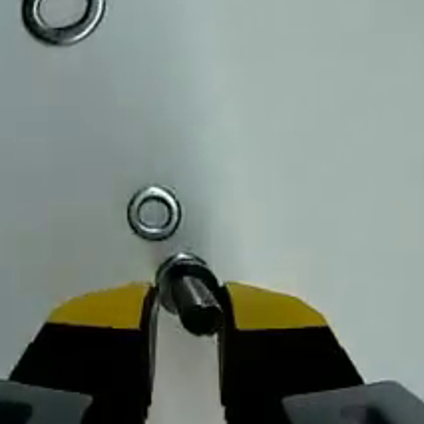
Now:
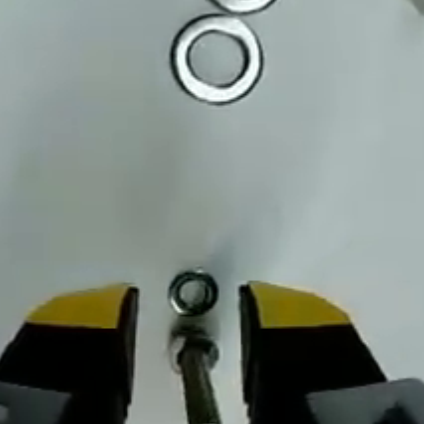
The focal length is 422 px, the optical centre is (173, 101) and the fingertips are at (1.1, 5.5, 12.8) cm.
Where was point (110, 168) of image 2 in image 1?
[21, 138]
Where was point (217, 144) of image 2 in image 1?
[99, 69]
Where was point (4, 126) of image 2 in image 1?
out of view
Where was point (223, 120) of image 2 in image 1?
[94, 48]
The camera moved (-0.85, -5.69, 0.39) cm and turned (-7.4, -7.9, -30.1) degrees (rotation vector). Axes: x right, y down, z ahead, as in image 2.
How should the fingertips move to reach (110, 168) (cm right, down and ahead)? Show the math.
In image 1: (21, 138)
Lens distortion: small
With the camera's turn undone = (21, 138) rotated by (7.4, 7.9, 30.1) degrees = (96, 21)
Parallax in y = 21 - 168 = -147 px
Pixels from centre = 21 - 101 = -80 px
Depth = (focal length * move down - pixels from centre * move ahead) / parallax = (422 * (-5.69) - (-80) * 0.39) / (-147) = (-2401.18 - (-31.2)) / (-147) = -2369.98 / (-147) = 16.1 cm
Right of the camera = (x - centre x) * depth / focal length = (110 - 173) * 16.1 / 422 = -2.4 cm
Down from the camera = (y - centre y) * depth / focal length = (168 - 101) * 16.1 / 422 = 2.6 cm
Offset = (right, down, depth) - fingertips = (-2.4, 2.6, 16.1) - (1.1, 5.5, 12.8) = (-3.5, -2.9, 3.3) cm
Between the fingers? no
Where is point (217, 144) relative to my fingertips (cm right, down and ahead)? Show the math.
In image 1: (99, 69)
Lens distortion: small
With the camera's turn undone = (99, 69) rotated by (7.4, 7.9, 30.1) degrees = (195, -2)
Parallax in y = -2 - 144 = -146 px
Pixels from centre = -2 - 101 = -103 px
Depth = (focal length * move down - pixels from centre * move ahead) / parallax = (422 * (-5.69) - (-103) * 0.39) / (-146) = (-2401.18 - (-40.17)) / (-146) = -2361.01 / (-146) = 16.2 cm
Right of the camera = (x - centre x) * depth / focal length = (217 - 173) * 16.2 / 422 = 1.7 cm
Down from the camera = (y - centre y) * depth / focal length = (144 - 101) * 16.2 / 422 = 1.7 cm
Offset = (right, down, depth) - fingertips = (1.7, 1.7, 16.2) - (1.1, 5.5, 12.8) = (0.6, -3.8, 3.4) cm
Between the fingers? no
